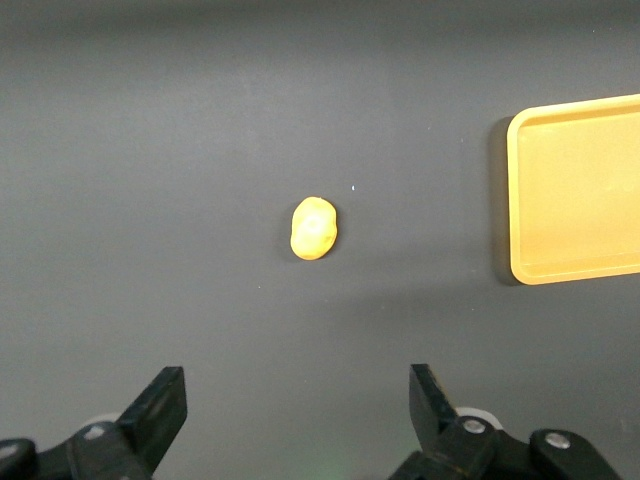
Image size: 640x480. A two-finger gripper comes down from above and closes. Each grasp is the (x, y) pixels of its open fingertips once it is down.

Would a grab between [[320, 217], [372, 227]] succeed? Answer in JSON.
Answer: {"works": false, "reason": "finger_hits_object"}

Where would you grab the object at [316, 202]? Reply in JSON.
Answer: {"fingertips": [[286, 227], [341, 228]]}

